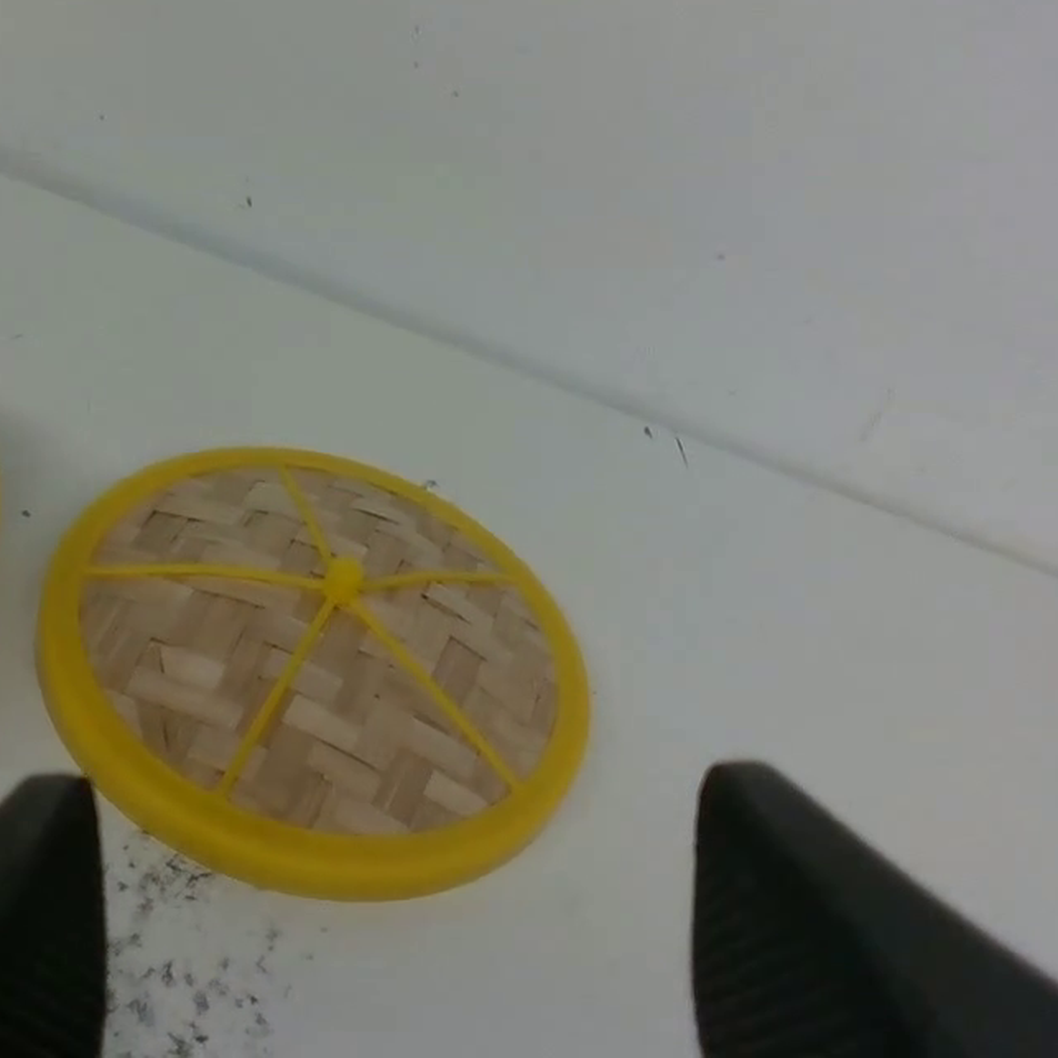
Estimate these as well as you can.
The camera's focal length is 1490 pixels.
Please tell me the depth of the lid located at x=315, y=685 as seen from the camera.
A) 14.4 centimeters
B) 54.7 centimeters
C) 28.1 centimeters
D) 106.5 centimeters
B
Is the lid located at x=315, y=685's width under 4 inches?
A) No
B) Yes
A
